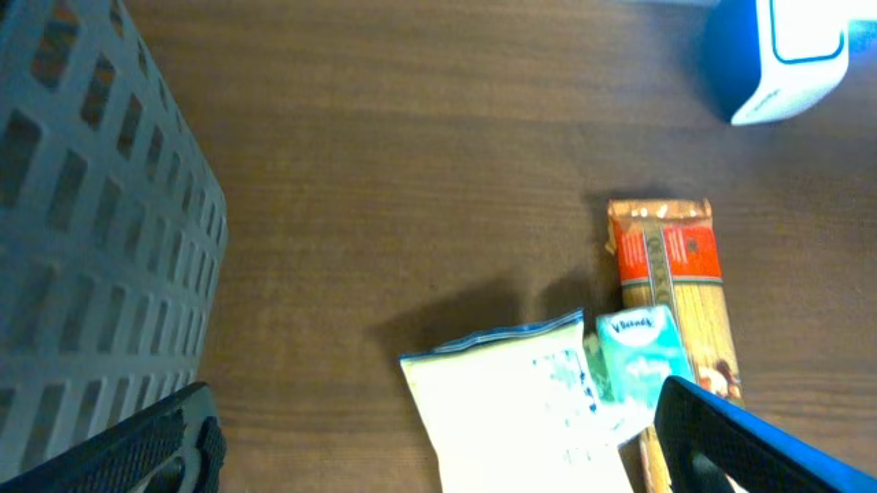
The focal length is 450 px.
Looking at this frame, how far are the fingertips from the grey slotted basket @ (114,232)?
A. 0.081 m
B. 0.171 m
B
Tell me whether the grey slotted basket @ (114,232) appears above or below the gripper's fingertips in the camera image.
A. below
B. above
B
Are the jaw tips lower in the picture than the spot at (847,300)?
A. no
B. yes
B
